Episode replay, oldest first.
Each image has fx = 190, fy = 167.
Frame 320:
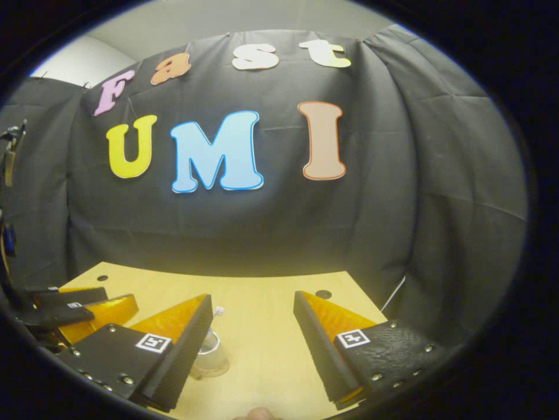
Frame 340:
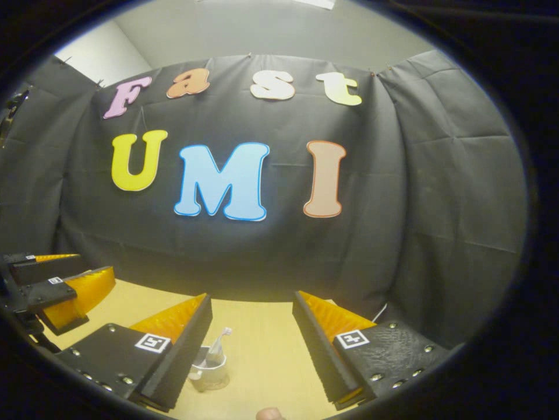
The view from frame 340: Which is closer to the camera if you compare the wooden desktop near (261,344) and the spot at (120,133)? The wooden desktop near (261,344)
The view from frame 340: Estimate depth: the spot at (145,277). 610 mm
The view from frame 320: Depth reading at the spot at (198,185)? 633 mm
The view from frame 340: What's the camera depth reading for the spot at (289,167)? 670 mm
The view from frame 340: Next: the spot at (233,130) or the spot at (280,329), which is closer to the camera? The spot at (280,329)
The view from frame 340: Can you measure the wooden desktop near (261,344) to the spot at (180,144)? 864 mm
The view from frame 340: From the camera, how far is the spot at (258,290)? 657 mm
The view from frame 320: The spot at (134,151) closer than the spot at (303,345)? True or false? False
